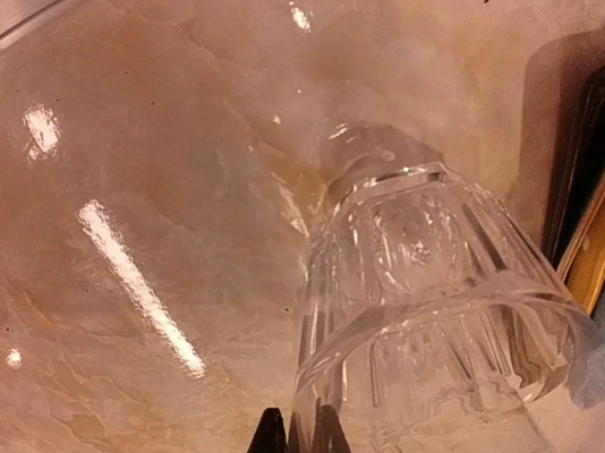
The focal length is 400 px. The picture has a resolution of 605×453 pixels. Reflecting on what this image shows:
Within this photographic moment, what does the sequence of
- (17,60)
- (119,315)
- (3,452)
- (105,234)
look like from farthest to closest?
1. (3,452)
2. (119,315)
3. (105,234)
4. (17,60)

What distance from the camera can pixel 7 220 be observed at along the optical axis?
120 millimetres

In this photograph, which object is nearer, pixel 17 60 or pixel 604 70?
pixel 17 60

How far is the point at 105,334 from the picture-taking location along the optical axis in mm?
157

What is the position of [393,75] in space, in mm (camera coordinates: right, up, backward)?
(30, 49, -122)

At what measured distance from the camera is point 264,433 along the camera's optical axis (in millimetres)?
79

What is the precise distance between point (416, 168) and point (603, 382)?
101 mm

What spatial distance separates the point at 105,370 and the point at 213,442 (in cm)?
9.1

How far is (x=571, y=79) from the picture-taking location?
0.13m

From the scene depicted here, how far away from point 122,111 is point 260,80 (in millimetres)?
43

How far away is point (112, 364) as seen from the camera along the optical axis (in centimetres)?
16.8

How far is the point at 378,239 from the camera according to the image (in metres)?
0.11

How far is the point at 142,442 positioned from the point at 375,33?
0.815 feet

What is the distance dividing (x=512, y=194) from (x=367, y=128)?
3.08 inches

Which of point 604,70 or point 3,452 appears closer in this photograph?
point 604,70

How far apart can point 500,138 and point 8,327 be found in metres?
0.23

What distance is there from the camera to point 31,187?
0.381ft

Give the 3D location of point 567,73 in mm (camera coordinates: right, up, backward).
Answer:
(109, 63, -132)

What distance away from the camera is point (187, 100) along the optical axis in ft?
0.37

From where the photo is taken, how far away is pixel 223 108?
0.12 metres

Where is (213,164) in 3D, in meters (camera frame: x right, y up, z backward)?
(-0.029, 0.020, -0.127)

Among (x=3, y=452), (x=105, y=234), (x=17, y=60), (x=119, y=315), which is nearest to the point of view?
(x=17, y=60)

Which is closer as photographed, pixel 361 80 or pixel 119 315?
pixel 361 80
